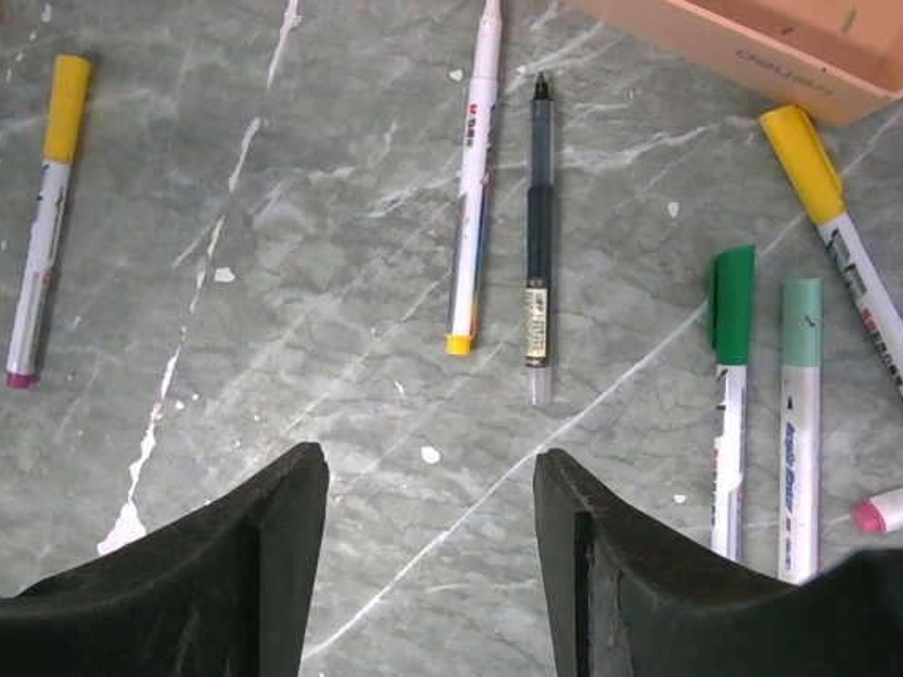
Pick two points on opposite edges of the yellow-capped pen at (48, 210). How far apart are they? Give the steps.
Actual span ≈ 14.0 cm
Endpoints: (18, 388), (74, 58)
Span in the image = √((74 - 18)² + (388 - 58)²) = 335 px
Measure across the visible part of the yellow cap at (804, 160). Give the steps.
Actual span ≈ 4.0 cm
Endpoints: (778, 109), (835, 217)
Span in the image = √((835 - 778)² + (217 - 109)²) = 122 px
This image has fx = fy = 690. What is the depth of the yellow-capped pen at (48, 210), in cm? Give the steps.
Depth = focal length × actual span / span in the image = 690 × 14.0 / 335 = 28.8 cm
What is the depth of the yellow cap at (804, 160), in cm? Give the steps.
Depth = focal length × actual span / span in the image = 690 × 4.0 / 122 = 22.6 cm
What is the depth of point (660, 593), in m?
0.065
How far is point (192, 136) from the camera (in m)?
0.275
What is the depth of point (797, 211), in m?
0.239
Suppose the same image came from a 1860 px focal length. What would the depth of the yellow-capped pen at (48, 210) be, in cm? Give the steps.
Depth = focal length × actual span / span in the image = 1860 × 14.0 / 335 = 77.7 cm
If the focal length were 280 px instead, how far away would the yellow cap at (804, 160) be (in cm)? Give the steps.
Depth = focal length × actual span / span in the image = 280 × 4.0 / 122 = 9.2 cm
